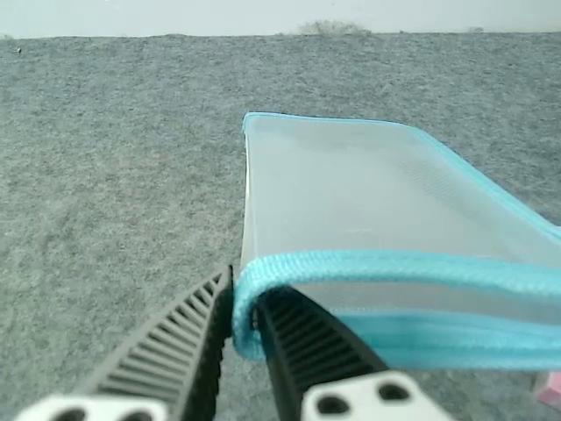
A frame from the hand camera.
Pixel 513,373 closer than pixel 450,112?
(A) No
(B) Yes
B
